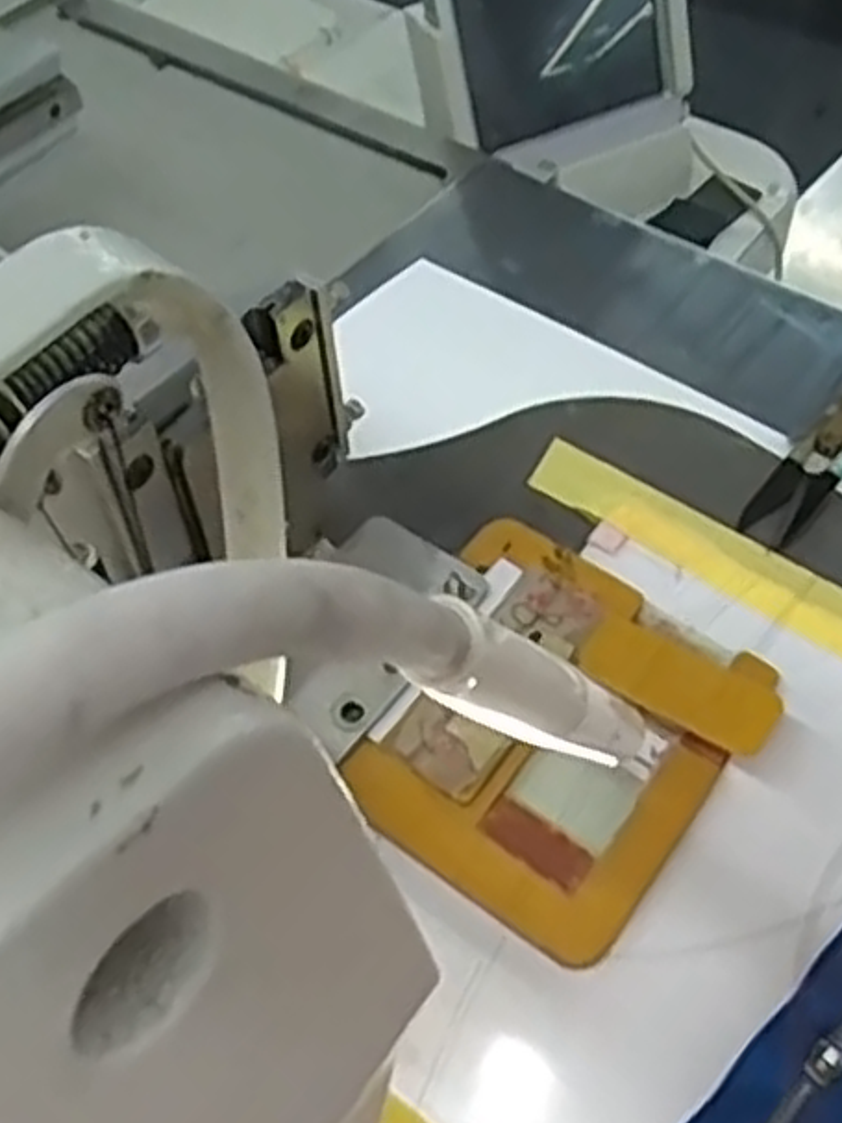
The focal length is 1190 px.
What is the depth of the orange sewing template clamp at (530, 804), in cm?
35.9
